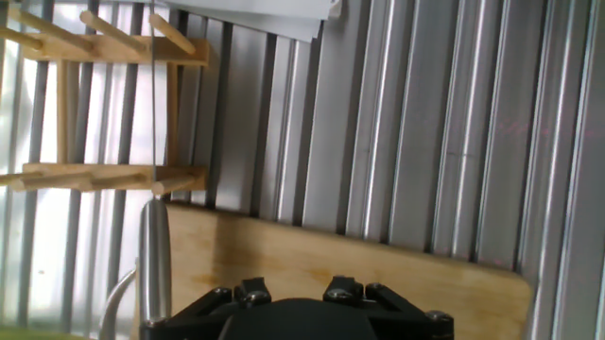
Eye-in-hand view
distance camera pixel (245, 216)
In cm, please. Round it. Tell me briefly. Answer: I'd estimate 38 cm.
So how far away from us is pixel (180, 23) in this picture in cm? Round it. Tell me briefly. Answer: Maybe 38 cm.
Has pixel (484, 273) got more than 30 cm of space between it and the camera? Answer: yes
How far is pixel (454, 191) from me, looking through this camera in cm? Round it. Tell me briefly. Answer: Around 38 cm.
